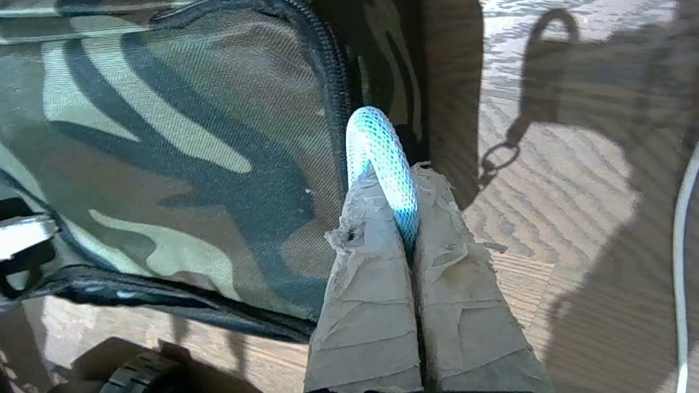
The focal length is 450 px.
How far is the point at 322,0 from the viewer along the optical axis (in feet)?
0.578

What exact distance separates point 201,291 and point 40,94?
151mm

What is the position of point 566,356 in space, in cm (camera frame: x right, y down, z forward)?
(20.8, 15.3, 41.0)

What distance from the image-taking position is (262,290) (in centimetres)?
27.8

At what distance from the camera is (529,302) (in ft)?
1.303

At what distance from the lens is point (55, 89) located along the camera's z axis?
22.3cm

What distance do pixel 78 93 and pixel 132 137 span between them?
0.031m

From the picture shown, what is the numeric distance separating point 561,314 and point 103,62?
39.7cm

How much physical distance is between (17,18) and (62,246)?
16.9 centimetres

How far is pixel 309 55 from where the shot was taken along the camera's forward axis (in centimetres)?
17.3

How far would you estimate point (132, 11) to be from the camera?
203 millimetres

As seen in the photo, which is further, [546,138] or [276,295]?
[546,138]

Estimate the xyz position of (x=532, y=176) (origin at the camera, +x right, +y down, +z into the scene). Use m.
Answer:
(0.145, -0.016, 0.345)

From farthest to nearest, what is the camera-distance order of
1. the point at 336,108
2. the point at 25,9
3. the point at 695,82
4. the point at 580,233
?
the point at 580,233
the point at 695,82
the point at 25,9
the point at 336,108

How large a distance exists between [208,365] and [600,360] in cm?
50.9

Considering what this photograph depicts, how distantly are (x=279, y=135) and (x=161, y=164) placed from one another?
7.9 centimetres

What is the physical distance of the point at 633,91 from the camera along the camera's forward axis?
29.4 cm

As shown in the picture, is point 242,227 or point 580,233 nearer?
point 242,227

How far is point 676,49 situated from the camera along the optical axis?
0.276 m

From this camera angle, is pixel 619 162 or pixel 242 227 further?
pixel 619 162

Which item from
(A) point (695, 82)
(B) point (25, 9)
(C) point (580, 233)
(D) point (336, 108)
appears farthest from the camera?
(C) point (580, 233)

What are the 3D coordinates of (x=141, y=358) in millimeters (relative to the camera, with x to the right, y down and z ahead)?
(-292, 228, 616)

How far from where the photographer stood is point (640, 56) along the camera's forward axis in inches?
11.20
